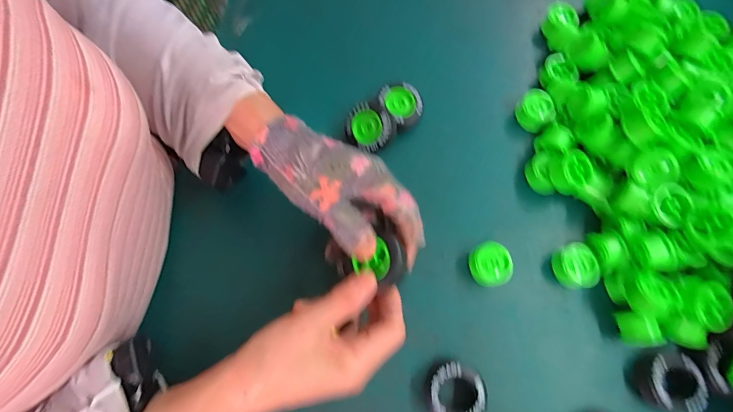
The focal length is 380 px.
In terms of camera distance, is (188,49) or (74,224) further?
(188,49)

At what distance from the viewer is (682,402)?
0.315m

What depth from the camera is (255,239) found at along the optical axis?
14.94 inches

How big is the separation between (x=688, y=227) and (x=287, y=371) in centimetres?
34.4

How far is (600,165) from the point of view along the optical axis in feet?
1.263

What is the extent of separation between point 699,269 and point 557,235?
0.112 meters

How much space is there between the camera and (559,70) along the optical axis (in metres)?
0.413

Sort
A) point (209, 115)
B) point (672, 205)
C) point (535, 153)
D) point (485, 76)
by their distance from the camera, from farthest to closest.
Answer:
point (485, 76) → point (535, 153) → point (672, 205) → point (209, 115)

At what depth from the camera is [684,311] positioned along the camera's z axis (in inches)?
12.66

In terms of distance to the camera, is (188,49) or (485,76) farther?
(485,76)

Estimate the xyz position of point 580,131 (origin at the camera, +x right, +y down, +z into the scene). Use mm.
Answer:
(209, -73, 370)

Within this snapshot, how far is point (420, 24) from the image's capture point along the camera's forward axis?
621 millimetres

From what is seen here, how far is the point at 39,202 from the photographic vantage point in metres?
0.201

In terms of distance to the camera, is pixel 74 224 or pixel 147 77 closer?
pixel 74 224

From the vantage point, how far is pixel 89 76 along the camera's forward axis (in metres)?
0.226

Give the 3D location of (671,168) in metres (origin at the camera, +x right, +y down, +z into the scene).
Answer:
(0.269, -0.033, 0.333)

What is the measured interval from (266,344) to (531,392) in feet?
0.779

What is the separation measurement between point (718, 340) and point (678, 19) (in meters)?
0.359

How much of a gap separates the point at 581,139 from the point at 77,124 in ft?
1.328

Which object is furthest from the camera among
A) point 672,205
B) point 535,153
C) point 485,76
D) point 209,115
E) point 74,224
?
point 485,76

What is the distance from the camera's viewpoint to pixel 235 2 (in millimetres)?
446

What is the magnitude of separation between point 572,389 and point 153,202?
15.53 inches

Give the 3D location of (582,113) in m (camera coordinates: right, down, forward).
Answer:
(0.218, -0.094, 0.383)
